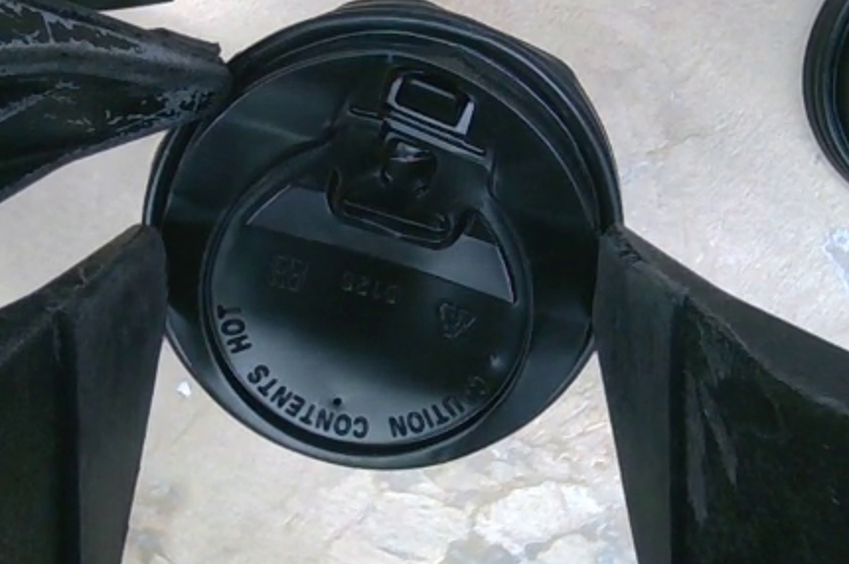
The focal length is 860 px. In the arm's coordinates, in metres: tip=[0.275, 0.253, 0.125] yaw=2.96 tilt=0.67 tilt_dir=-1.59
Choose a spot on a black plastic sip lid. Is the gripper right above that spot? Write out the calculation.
Black plastic sip lid: pixel (382, 206)
Spot straight below the gripper: (379, 243)
Error right in the image: about 0.000 m
Error up in the image: about 0.007 m
Image right, in the arm's axes = (cos(yaw), sin(yaw)) = (cos(2.96), sin(2.96)) = (-0.984, 0.181)
Image up, in the arm's axes = (-sin(yaw), cos(yaw)) = (-0.181, -0.984)
Move = error right * image right + error up * image up = 0.000 * (-0.984, 0.181) + 0.007 * (-0.181, -0.984) = (-0.001, -0.007) m
New position = tip + move = (0.275, 0.253) + (-0.001, -0.007) = (0.274, 0.246) m
Length of the move = sqrt((-0.001)^2 + (-0.007)^2) = 0.007 m
Lined up (within 0.02 m)? 0.007 < 0.02, so yes
